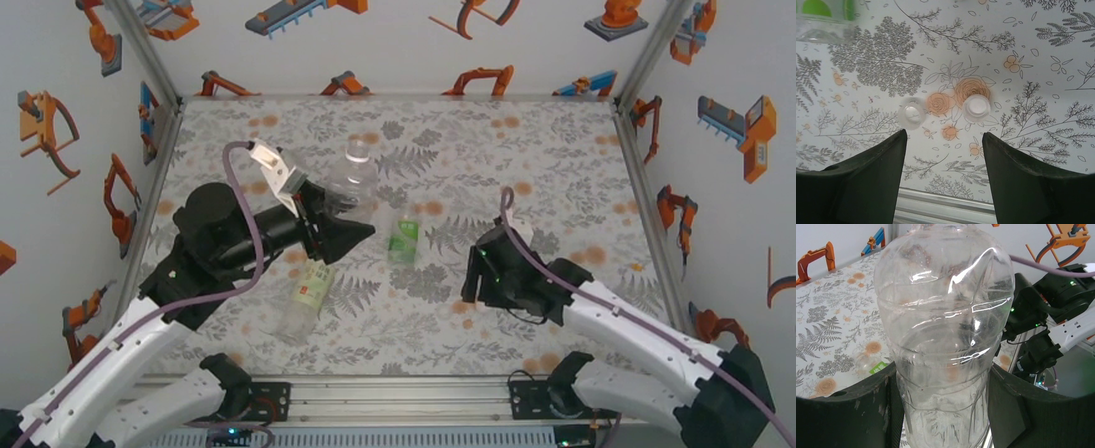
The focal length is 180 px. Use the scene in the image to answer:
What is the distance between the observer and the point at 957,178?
9.76 inches

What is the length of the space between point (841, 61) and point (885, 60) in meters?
0.064

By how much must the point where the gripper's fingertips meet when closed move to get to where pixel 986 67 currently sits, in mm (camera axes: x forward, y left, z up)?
(42, -43, 65)

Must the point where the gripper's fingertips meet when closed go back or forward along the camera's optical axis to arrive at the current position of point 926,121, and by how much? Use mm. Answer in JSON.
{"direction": "forward", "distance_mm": 81}

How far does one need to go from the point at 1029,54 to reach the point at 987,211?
0.689 ft

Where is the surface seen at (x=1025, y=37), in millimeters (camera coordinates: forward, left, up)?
(173, -75, 70)

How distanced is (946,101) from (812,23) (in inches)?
6.40

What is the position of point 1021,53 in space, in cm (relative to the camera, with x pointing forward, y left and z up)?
(17.8, -7.3, 5.6)

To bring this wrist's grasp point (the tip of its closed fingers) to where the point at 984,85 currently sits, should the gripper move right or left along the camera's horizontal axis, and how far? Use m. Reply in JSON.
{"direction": "right", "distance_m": 0.043}

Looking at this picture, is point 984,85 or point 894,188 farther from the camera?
point 984,85

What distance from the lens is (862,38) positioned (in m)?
0.216

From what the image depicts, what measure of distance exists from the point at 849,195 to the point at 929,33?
174 mm

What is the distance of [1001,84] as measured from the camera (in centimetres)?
19.3

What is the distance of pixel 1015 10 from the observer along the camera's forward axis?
0.550 ft

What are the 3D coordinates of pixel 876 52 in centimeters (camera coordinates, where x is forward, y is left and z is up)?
(21.7, 8.4, 7.0)

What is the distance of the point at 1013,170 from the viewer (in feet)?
0.264

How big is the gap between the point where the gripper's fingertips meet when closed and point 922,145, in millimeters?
103

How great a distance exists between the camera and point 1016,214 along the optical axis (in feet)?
0.257

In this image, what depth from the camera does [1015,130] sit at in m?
0.205

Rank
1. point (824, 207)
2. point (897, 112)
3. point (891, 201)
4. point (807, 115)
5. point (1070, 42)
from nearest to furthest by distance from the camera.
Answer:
point (824, 207), point (891, 201), point (1070, 42), point (897, 112), point (807, 115)

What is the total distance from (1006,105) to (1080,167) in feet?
0.352

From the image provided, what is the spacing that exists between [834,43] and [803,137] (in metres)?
0.178

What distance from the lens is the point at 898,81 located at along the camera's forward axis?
223 mm

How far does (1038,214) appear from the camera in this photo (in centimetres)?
6.4

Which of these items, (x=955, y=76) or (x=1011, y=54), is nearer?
(x=1011, y=54)

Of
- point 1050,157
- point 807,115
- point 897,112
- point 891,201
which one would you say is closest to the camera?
point 891,201

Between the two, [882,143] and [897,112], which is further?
[897,112]
